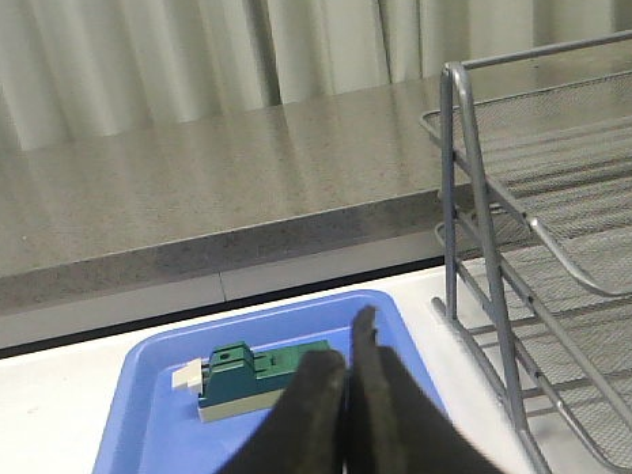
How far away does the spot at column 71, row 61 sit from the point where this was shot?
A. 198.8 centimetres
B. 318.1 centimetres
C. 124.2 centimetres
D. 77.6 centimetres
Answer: C
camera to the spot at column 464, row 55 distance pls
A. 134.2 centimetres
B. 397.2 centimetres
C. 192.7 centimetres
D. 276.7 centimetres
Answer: A
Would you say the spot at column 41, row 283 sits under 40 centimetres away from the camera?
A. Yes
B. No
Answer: B
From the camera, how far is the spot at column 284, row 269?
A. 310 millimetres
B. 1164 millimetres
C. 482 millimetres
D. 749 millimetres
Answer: D
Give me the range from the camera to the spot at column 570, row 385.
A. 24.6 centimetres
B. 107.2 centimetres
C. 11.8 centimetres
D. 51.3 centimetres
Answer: D
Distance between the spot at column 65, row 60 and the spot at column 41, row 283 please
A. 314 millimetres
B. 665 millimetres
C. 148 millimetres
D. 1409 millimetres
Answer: B
